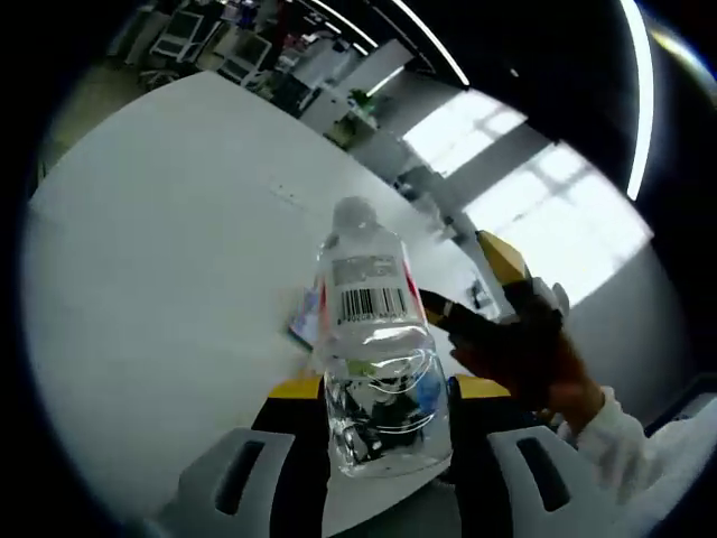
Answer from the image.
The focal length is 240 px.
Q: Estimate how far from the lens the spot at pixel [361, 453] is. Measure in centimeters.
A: 7.3 centimeters
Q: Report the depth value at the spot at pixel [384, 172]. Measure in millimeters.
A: 2133 millimeters
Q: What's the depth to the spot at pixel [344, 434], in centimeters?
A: 7.8 centimeters
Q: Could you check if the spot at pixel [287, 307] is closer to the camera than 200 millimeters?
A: No
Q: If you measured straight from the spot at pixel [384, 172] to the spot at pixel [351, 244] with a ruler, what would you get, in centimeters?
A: 224.5 centimeters
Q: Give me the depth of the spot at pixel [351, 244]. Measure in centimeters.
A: 12.0 centimeters
